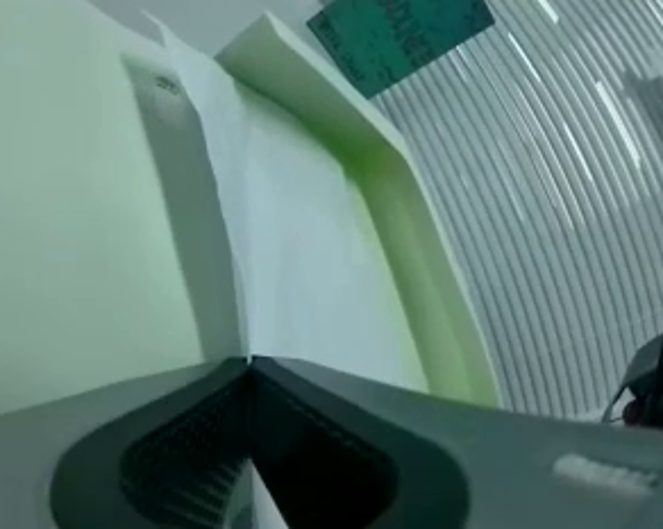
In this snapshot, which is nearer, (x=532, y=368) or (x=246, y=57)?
(x=246, y=57)

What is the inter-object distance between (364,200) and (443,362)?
153 millimetres

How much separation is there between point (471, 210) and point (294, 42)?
0.57 meters

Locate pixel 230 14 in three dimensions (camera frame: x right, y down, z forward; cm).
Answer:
(-8.7, -23.3, 25.7)

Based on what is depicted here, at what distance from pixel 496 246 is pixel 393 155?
0.44 meters

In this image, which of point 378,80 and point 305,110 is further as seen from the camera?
point 378,80

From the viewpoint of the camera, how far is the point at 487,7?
1.399ft

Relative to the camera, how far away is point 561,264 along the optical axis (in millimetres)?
604

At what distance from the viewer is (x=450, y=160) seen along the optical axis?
653 millimetres

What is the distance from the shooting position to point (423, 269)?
0.30 metres

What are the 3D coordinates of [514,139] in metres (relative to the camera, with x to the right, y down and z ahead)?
(0.349, -0.217, 0.598)

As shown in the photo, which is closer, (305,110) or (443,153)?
(305,110)

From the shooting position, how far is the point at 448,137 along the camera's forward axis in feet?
2.12

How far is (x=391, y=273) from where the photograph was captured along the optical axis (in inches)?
11.78

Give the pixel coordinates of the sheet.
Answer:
(305, 225)

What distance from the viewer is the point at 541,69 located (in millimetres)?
551

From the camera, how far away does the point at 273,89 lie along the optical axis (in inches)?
7.40

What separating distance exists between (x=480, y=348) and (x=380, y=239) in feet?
0.40
